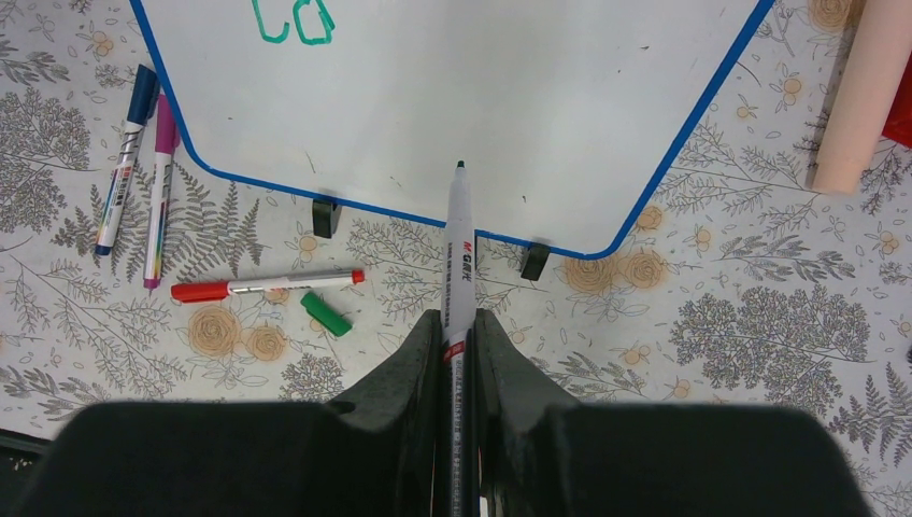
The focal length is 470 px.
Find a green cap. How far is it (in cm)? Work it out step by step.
Location: (321, 311)
Edge pixels: (303, 296), (345, 332)
Size in pixels = sqrt((345 - 303)**2 + (332 - 296)**2) = 55 px
Actual size ~ 4.1 cm
Distance = focal length * actual size / size in pixels = 470 * 4.1 / 55 = 35.0 cm
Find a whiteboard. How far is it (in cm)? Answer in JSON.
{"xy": [337, 96], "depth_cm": 26.2}
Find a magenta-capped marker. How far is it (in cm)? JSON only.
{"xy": [166, 145], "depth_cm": 33.5}
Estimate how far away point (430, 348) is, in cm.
11.0
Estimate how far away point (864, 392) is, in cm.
36.0
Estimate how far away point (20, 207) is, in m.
0.344
